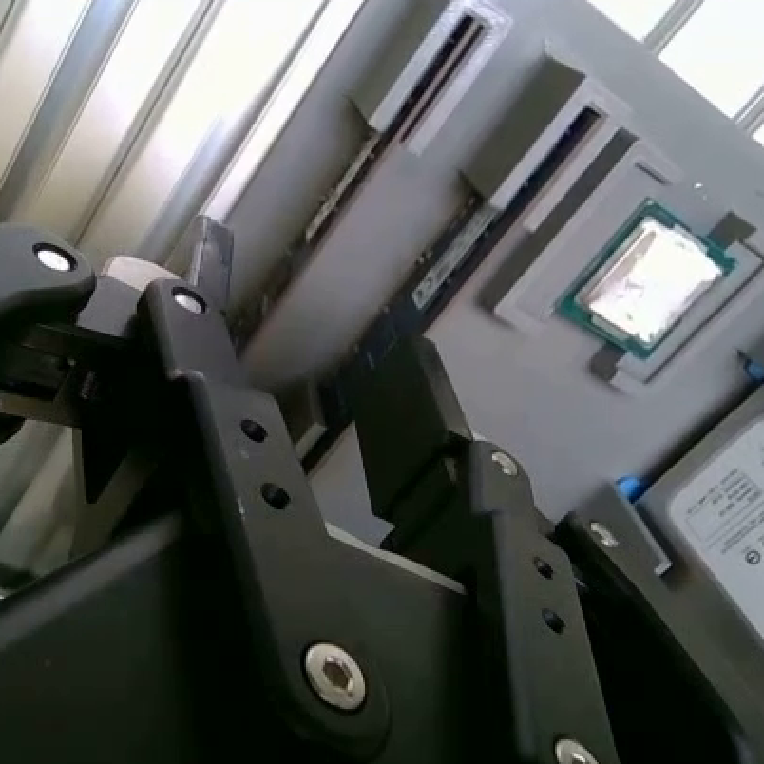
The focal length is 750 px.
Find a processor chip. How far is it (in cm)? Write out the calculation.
Position in the image: (656, 268)
Endpoints: (598, 332), (692, 233)
Span in the image = sqrt((692 - 598)**2 + (332 - 233)**2) = 137 px
True span ~ 3.6 cm
Distance = focal length * true span / span in the image = 750 * 3.6 / 137 = 19.7 cm
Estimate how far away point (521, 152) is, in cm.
17.6
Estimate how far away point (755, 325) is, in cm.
23.0
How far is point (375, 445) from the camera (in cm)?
14.4
